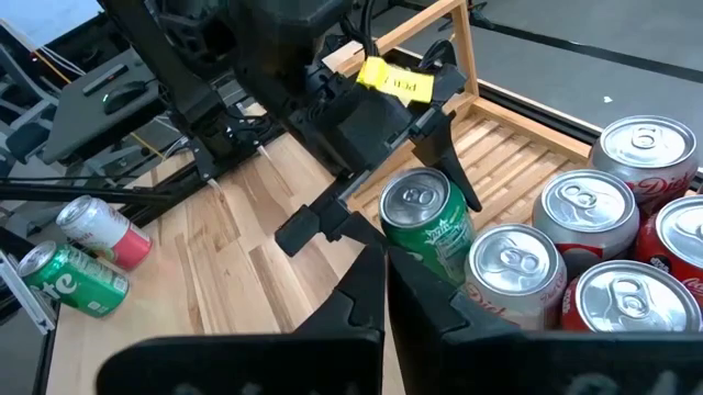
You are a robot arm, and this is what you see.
Operator: the camera and the point at (54, 339) less than 1000 mm apart? (Y/N)
Robot: Y
Operator: Is the point at (298, 175) in excess of 1000 mm from the lens? (Y/N)
Robot: N
Operator: Which is closer: the point at (299, 305), the point at (201, 207)? Answer in a sentence.
Robot: The point at (299, 305) is the nearer one.
